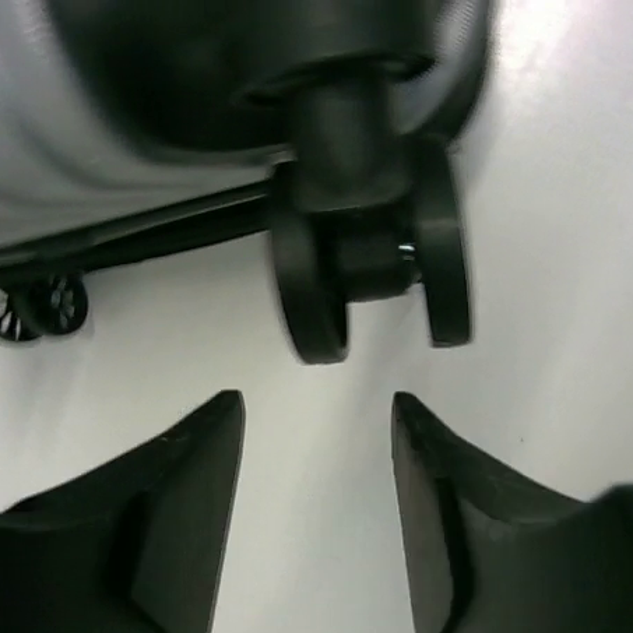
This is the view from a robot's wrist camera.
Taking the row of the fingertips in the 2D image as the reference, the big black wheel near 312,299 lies above it.
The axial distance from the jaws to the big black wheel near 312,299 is 0.5 centimeters.
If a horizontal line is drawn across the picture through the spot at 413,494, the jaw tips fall above it.
